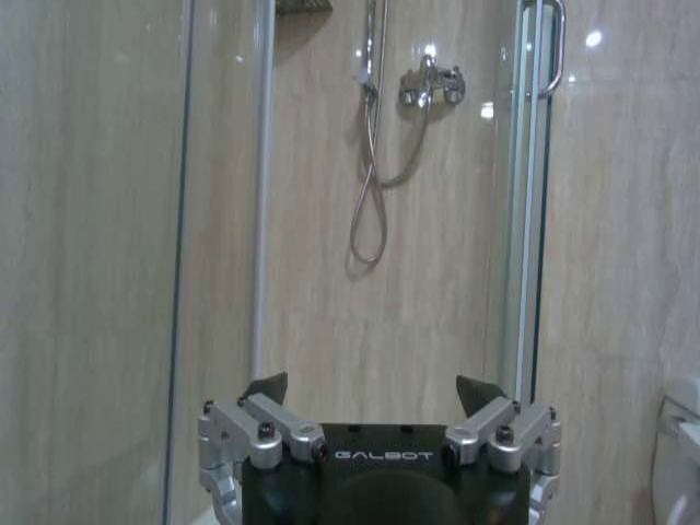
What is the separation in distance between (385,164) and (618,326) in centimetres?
74.4

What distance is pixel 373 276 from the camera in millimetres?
1126

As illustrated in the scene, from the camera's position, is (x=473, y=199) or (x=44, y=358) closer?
(x=44, y=358)

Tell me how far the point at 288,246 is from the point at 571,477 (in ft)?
3.219

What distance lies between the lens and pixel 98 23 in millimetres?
451

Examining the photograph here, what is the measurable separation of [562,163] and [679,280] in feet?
1.222

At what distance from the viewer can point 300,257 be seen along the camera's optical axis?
1.182m

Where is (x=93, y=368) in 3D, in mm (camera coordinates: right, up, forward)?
(-329, -99, 438)

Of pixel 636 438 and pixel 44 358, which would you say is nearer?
pixel 44 358

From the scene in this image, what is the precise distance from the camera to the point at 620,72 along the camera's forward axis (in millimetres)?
1000

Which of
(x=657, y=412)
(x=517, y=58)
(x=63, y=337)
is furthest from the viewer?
(x=657, y=412)

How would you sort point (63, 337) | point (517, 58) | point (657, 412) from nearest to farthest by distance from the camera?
point (63, 337), point (517, 58), point (657, 412)

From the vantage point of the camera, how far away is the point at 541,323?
995mm

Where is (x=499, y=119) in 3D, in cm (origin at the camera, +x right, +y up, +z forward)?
(42.1, 31.7, 105.6)

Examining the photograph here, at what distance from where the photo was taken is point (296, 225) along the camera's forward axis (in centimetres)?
119.1

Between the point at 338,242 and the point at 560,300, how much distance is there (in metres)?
0.668

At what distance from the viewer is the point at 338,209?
116.4cm

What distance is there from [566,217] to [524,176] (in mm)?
423

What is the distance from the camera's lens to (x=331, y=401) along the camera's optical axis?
1.133 meters

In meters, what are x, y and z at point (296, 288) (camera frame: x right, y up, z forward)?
(-0.200, -0.064, 1.177)

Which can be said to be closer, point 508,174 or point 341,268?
point 508,174

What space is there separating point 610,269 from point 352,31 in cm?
95.9

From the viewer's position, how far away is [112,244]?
43.7cm
